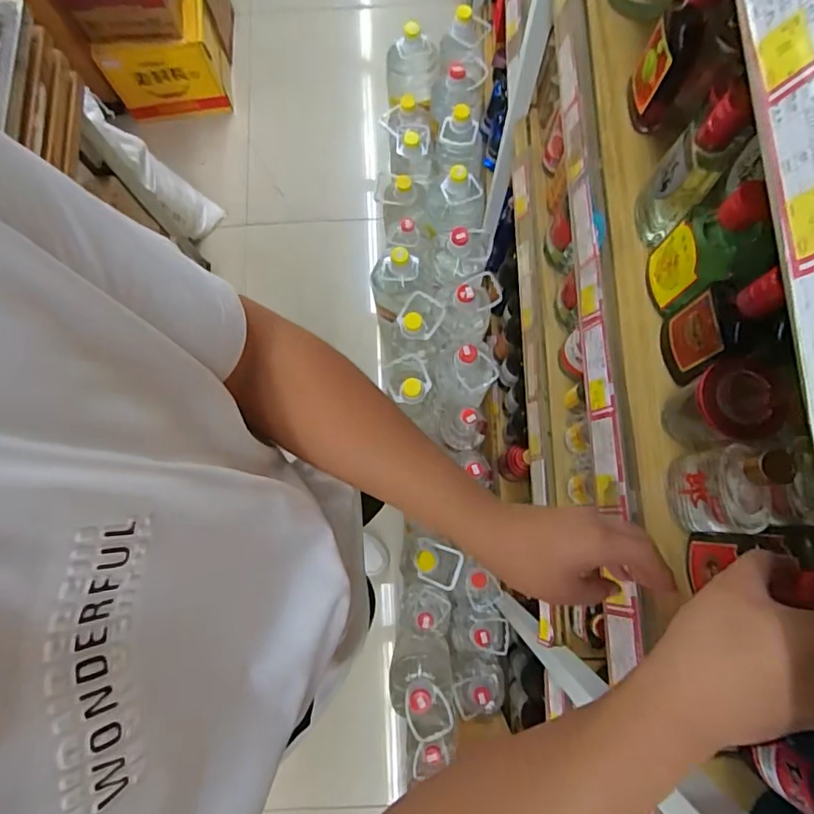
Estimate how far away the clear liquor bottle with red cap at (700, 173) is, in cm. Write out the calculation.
Endpoints: (749, 93), (639, 235)
Real size ≈ 15.7 cm
Size in the image = √((749 - 639)² + (235 - 93)²) = 180 px
Focal length ≈ 520 px
Depth = focal length · real size / size in the image = 520 · 15.7 / 180 = 45.4 cm
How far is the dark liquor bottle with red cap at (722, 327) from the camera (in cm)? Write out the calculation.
Endpoints: (662, 359), (783, 285)
Real size ≈ 11.8 cm
Size in the image = √((783 - 662)² + (359 - 285)²) = 142 px
Depth = focal length · real size / size in the image = 520 · 11.8 / 142 = 43.2 cm
